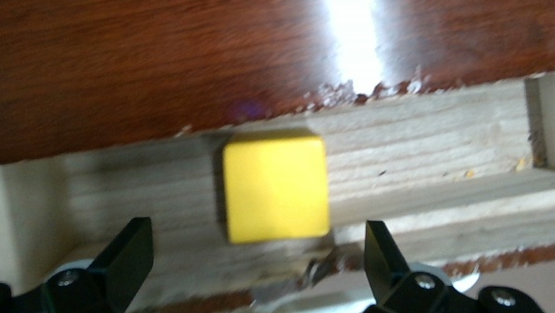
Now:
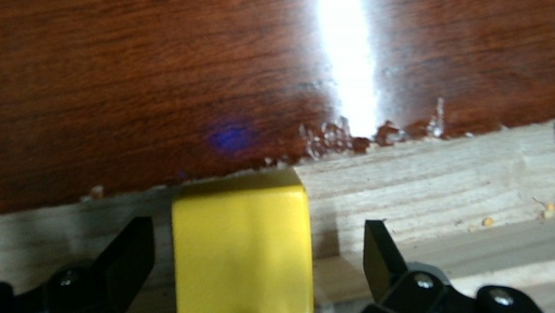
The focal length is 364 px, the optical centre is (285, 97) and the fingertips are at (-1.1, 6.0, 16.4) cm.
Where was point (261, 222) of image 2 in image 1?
[290, 164]
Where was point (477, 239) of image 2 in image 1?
[459, 186]
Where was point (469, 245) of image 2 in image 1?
[452, 190]
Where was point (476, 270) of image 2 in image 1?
[454, 204]
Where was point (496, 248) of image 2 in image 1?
[473, 191]
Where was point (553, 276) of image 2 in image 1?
[514, 209]
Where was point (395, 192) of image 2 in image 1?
[393, 149]
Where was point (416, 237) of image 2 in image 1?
[409, 186]
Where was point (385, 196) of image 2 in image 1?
[385, 152]
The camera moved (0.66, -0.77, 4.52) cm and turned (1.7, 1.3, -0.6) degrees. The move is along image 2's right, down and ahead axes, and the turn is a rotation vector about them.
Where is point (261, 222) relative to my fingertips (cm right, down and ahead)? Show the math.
Match in image 1: (290, 164)
Lens distortion: small
With the camera's turn undone = (290, 164) rotated by (-1.7, -1.3, 0.6) degrees = (281, 175)
Parallax in y = 175 - 222 = -47 px
Pixels from centre = 175 - 97 = 78 px
Depth = (focal length · move down - pixels from centre · move ahead) / parallax = (364 · (-0.77) - 78 · 4.52) / (-47) = (-280.28 - 352.56) / (-47) = -632.84 / (-47) = 13.5 cm
Right of the camera = (x - centre x) · depth / focal length = (261 - 285) · 13.5 / 364 = -0.9 cm
Down from the camera = (y - centre y) · depth / focal length = (222 - 97) · 13.5 / 364 = 4.6 cm
From the fingertips = (right, down, depth) - fingertips = (-0.9, 4.6, 13.5) - (-1.1, 6.0, 16.4) = (0.2, -1.4, -2.9) cm
Would closing now pinch that exact spot? maybe
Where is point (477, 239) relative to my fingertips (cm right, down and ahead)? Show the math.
Match in image 1: (459, 186)
Lens distortion: small
With the camera's turn undone = (459, 186) rotated by (-1.7, -1.3, 0.6) degrees = (449, 198)
Parallax in y = 198 - 239 = -41 px
Pixels from centre = 198 - 97 = 101 px
Depth = (focal length · move down - pixels from centre · move ahead) / parallax = (364 · (-0.77) - 101 · 4.52) / (-41) = (-280.28 - 456.52) / (-41) = -736.8 / (-41) = 18.0 cm
Right of the camera = (x - centre x) · depth / focal length = (477 - 285) · 18.0 / 364 = 9.5 cm
Down from the camera = (y - centre y) · depth / focal length = (239 - 97) · 18.0 / 364 = 7.0 cm
From the fingertips = (right, down, depth) - fingertips = (9.5, 7.0, 18.0) - (-1.1, 6.0, 16.4) = (10.6, 1.0, 1.6) cm
Would closing now pinch that exact spot? no
